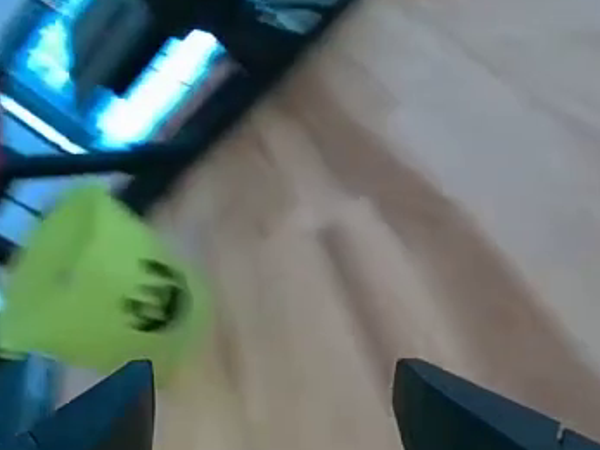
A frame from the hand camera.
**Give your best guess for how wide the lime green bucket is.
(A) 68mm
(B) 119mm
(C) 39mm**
(B)

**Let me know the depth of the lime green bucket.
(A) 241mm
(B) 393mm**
(B)

